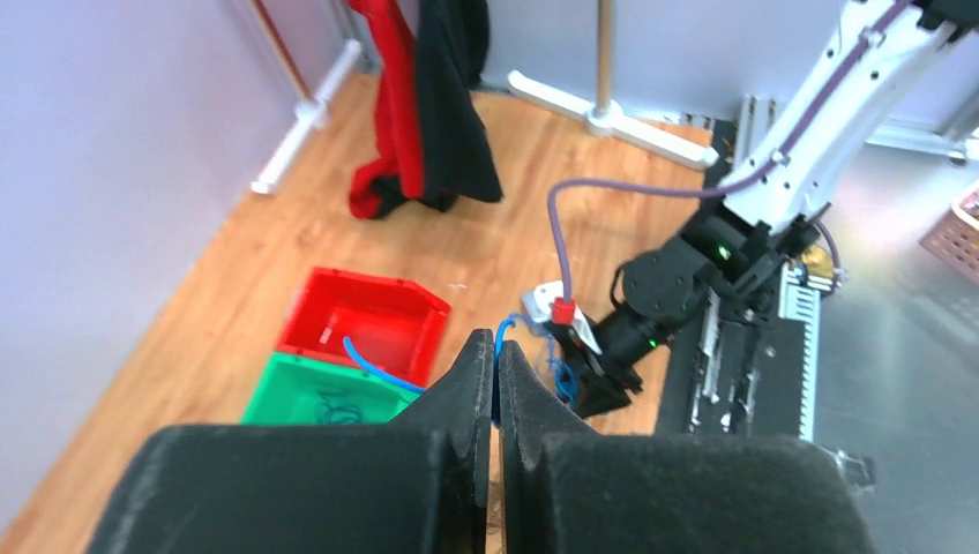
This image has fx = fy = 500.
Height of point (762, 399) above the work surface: 0.0 cm
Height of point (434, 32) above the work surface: 32.9 cm
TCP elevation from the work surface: 46.5 cm
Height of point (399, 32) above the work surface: 32.0 cm
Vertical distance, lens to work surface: 60.4 cm
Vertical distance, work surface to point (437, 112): 25.7 cm
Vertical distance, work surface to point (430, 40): 32.5 cm
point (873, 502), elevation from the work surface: 0.0 cm
